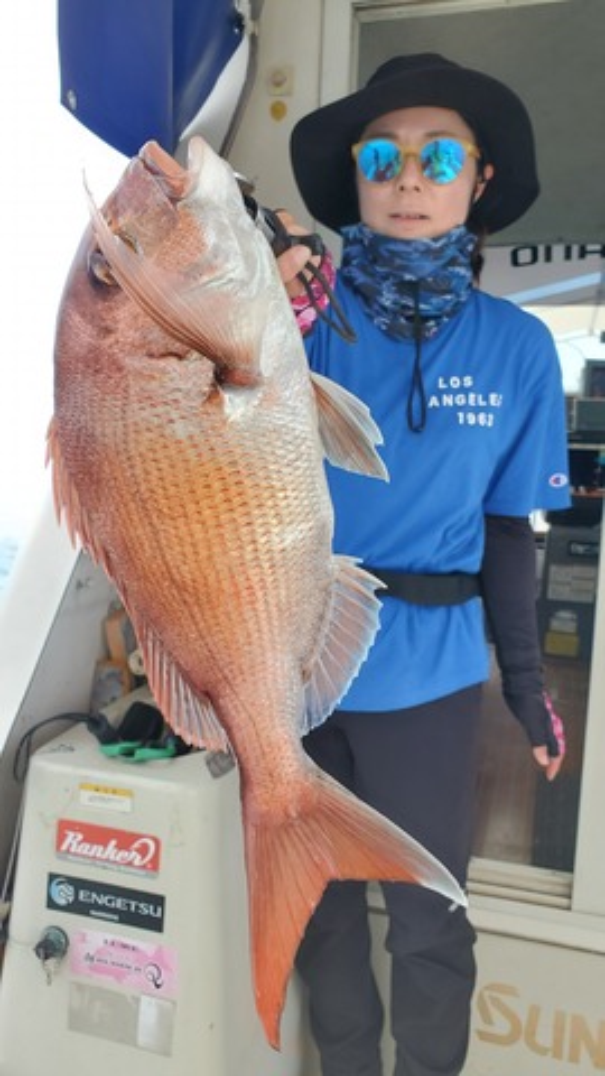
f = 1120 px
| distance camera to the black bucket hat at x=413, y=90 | 1.22 m |
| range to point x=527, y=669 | 1.38 m |
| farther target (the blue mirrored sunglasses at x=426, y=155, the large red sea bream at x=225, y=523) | The blue mirrored sunglasses |
